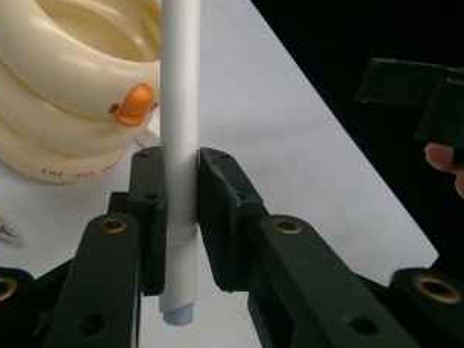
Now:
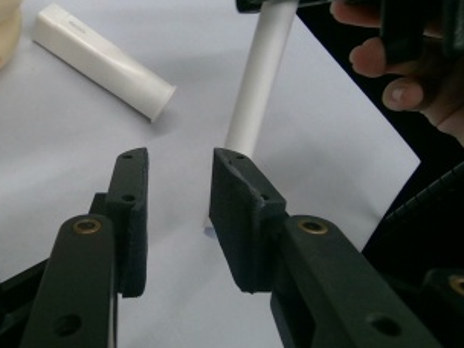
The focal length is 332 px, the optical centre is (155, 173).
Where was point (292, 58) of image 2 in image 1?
[324, 150]
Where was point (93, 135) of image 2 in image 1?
hidden
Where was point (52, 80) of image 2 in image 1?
hidden
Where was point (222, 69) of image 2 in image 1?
[266, 160]
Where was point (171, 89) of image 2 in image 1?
hidden
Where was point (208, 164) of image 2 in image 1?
hidden
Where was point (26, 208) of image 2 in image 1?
hidden
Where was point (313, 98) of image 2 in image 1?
[341, 187]
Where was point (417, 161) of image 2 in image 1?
[435, 253]
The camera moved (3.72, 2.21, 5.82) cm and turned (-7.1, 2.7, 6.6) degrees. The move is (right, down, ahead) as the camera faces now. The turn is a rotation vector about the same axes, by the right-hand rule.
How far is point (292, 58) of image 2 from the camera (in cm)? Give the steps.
Match in image 1: (324, 150)
Lens distortion: small
With the camera's turn undone = (324, 150) rotated by (7.1, -2.7, -6.6) degrees = (302, 91)
Disparity in y = 91 - 58 = 33 px
Pixels from centre = 91 - 173 = -82 px
Depth = (focal length * move down - pixels from centre * move ahead) / disparity = (332 * 2.21 - (-82) * 5.82) / 33 = (733.72 - (-477.24)) / 33 = 1210.96 / 33 = 36.7 cm
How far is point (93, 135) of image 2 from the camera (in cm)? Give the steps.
Match in image 1: hidden, so can't triangulate
Depth ≈ 18.6 cm
